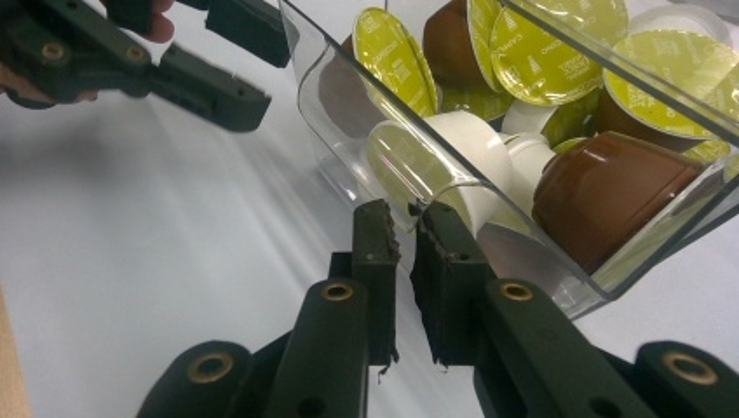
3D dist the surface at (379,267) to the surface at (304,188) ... 5.9 inches
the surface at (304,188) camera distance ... 8.7 inches
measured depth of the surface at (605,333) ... 6.9 inches
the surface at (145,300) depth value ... 7.3 inches
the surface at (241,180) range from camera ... 8.8 inches
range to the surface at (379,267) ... 3.1 inches
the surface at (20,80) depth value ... 7.1 inches
